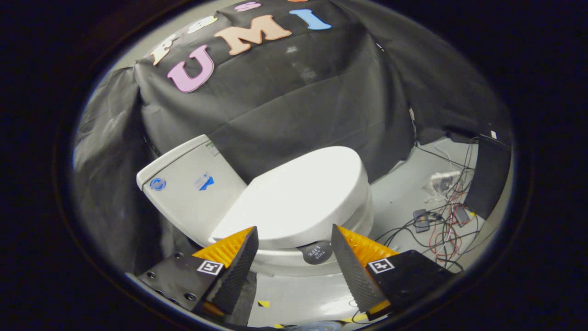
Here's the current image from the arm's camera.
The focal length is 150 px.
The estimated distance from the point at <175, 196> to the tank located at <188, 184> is 2.7 inches.
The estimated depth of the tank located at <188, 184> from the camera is 14.6 inches.
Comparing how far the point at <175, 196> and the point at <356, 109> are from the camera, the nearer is the point at <175, 196>.
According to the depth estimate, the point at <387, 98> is 26.1 inches from the camera.
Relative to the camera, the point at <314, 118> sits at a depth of 27.4 inches.
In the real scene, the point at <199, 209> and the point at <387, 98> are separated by 42.4 inches, point to point.
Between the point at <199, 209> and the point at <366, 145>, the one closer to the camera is the point at <199, 209>.
